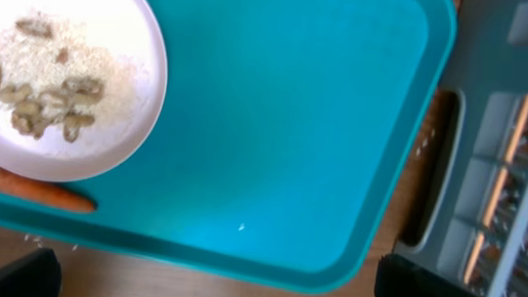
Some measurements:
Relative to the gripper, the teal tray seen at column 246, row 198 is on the right.
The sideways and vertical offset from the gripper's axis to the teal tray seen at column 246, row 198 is 0.026 m right and 0.109 m down.
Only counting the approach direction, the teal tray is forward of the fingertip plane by 0.194 m.
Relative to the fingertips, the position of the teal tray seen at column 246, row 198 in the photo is higher.
